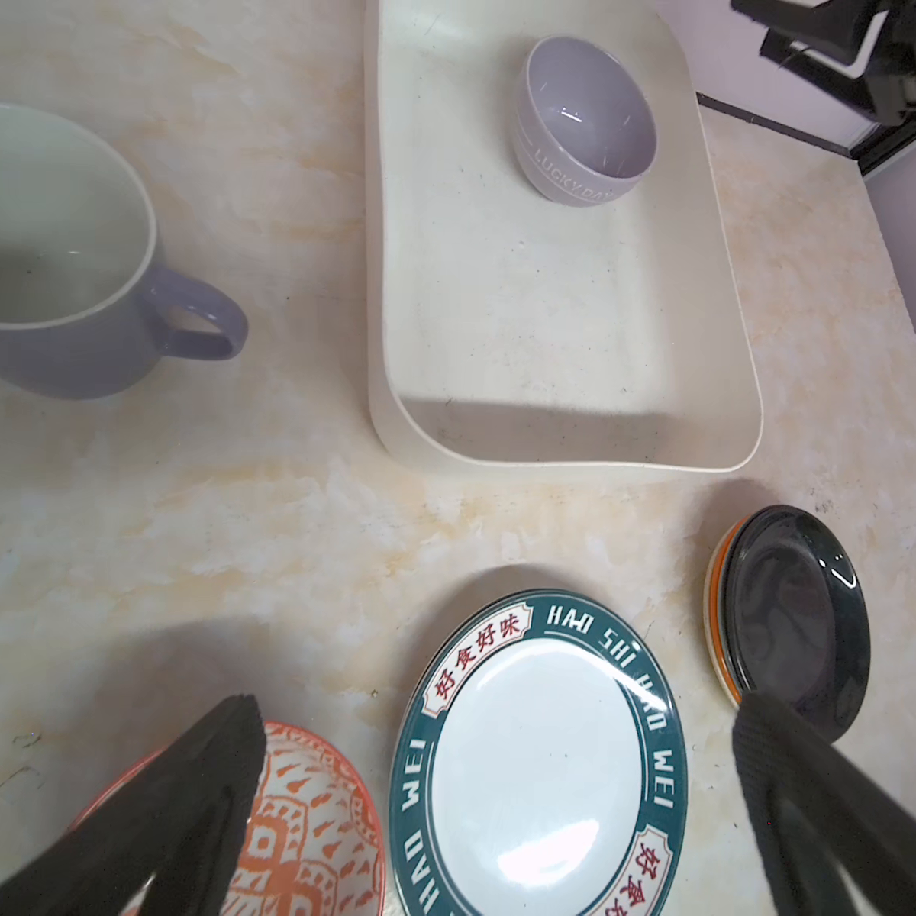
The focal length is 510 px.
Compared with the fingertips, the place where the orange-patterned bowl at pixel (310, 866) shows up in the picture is lower.
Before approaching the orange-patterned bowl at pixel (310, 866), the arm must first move 3.2 inches to the left and 7.1 inches down.
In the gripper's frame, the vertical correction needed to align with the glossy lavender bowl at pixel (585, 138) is 4.1 inches up.
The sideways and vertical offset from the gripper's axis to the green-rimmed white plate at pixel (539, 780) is 1.2 inches to the right and 8.2 inches down.
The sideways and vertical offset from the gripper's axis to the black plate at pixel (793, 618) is 8.9 inches to the right and 7.5 inches down.
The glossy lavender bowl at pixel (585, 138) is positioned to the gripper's right.
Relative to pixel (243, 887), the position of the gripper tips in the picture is higher.
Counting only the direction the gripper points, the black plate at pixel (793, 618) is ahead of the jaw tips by 8.5 inches.
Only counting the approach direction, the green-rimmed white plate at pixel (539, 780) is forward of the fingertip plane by 4.7 inches.
